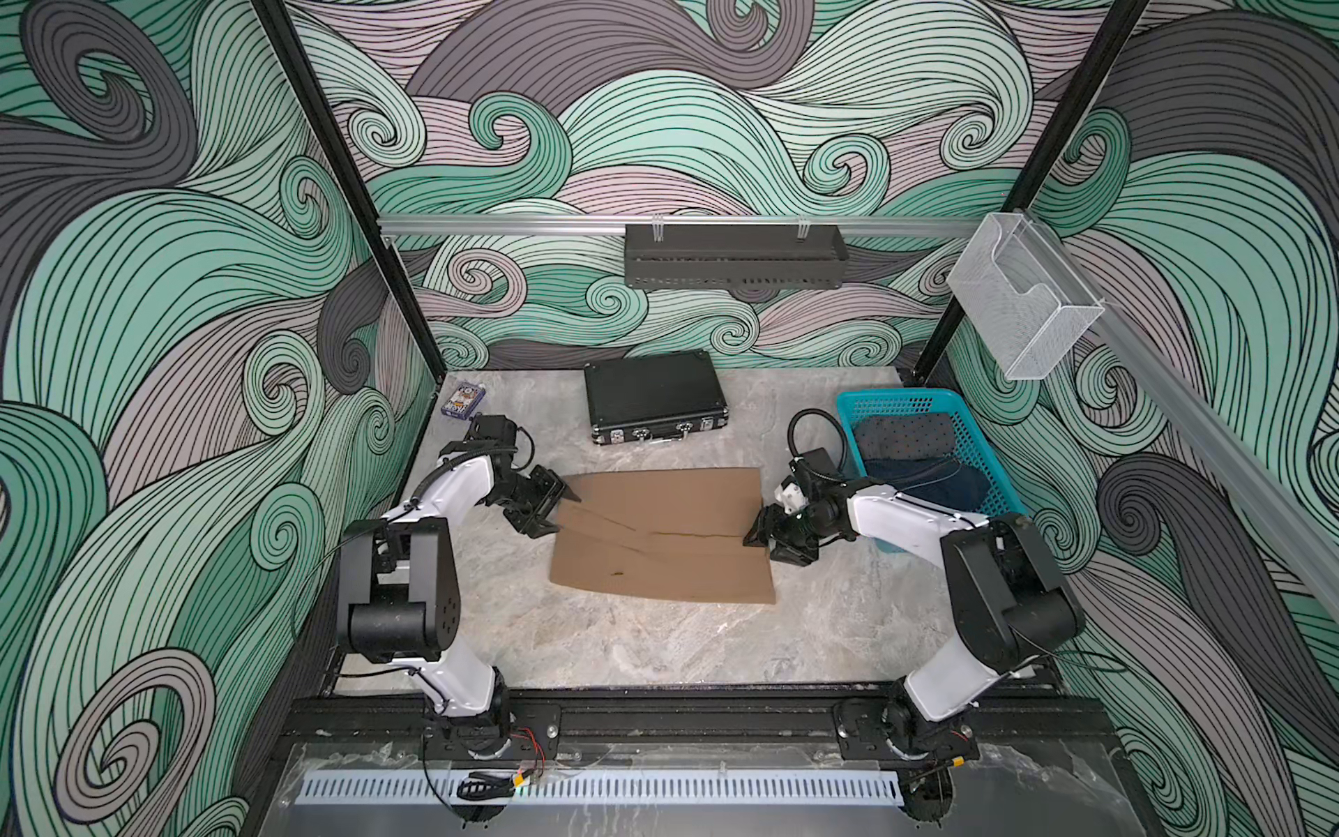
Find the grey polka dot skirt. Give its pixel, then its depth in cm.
(918, 435), 103.0 cm
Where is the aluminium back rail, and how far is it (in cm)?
(390, 224), 96.7 cm
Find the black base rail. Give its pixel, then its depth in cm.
(316, 720), 76.7 cm
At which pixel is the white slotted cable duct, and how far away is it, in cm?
(311, 787), 71.3 cm
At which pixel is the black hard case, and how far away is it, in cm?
(647, 397), 112.9 cm
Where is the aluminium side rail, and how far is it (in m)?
(1310, 543), 0.509 m
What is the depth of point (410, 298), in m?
1.095
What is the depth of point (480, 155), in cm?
87.5
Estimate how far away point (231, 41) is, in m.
0.675
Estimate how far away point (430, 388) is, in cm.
125.2
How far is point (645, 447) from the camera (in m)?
1.086
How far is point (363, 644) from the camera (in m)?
0.464
